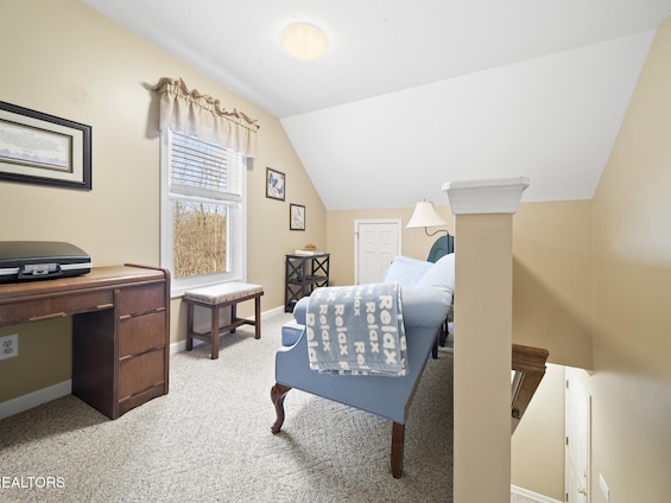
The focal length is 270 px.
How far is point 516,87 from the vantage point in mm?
2566

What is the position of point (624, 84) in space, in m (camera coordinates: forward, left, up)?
(2.28, -2.43, 1.41)

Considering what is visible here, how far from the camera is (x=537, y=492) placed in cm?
366

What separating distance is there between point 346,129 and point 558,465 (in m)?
5.33

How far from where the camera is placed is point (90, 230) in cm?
192

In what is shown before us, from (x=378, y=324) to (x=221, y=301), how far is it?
1742 millimetres

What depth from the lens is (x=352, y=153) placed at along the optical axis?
381 centimetres

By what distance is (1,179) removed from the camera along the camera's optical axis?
1.56 metres

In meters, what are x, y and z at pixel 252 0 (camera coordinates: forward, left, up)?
(1.84, 0.56, 1.69)

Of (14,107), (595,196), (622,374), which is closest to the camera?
(14,107)

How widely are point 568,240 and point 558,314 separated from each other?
35.1 inches

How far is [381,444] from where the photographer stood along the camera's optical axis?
142cm

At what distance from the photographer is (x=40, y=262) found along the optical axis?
54.1 inches

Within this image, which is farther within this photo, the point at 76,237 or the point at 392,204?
the point at 392,204

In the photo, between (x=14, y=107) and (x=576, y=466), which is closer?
(x=14, y=107)

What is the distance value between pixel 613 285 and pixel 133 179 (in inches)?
168

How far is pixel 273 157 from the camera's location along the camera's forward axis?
3567 mm

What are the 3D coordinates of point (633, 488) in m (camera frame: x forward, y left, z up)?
(1.89, -2.09, -1.66)

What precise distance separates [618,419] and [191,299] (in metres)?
3.78

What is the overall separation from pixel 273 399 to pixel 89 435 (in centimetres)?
97

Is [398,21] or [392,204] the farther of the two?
[392,204]

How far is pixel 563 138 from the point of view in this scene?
2737 mm

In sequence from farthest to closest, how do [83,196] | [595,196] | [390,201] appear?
[390,201] → [595,196] → [83,196]
